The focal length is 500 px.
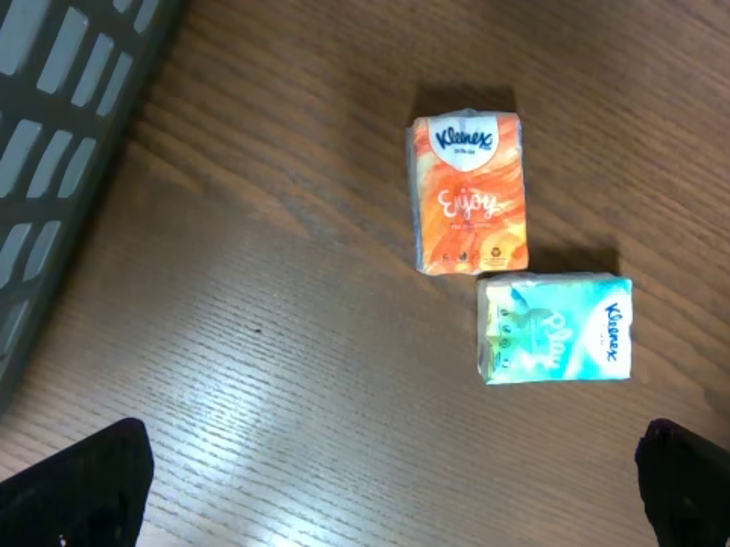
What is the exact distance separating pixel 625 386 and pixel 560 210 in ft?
0.352

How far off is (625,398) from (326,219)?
7.68 inches

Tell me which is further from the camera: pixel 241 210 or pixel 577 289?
pixel 241 210

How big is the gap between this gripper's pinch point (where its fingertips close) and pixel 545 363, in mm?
161

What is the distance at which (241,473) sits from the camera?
26.8 cm

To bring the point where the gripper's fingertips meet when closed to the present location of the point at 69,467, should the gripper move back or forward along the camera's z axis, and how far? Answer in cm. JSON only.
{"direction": "back", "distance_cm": 1.9}

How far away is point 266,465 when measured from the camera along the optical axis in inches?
10.55

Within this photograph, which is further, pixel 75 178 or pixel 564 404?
pixel 564 404

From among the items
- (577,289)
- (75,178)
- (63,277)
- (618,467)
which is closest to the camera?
(75,178)

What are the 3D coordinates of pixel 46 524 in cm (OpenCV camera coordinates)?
(-4.5, 3.6, 7.1)

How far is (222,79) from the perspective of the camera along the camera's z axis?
0.249 m

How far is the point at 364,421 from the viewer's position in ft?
0.877

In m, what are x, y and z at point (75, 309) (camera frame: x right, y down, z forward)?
(-0.147, 0.018, 0.257)

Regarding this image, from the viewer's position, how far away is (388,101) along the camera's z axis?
25.2 cm

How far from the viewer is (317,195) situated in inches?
10.04

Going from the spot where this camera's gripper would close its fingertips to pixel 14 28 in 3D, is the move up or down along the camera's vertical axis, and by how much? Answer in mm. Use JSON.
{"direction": "up", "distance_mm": 98}

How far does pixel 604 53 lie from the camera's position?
253mm

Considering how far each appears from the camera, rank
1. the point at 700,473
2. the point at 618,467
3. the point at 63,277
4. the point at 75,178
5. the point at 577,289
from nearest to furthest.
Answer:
the point at 700,473 < the point at 75,178 < the point at 577,289 < the point at 63,277 < the point at 618,467

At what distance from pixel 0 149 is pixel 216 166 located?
0.107m

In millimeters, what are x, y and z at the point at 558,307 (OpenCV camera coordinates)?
(93, 16, 233)

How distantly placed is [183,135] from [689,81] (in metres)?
0.268

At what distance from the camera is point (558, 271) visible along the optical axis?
0.263m

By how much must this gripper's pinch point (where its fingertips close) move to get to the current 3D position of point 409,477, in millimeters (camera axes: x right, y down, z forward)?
(21, 79, 176)

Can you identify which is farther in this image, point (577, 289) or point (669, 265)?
point (669, 265)

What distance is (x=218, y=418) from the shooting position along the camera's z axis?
265 millimetres

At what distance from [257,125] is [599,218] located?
7.35 inches

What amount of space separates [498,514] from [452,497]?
0.029m
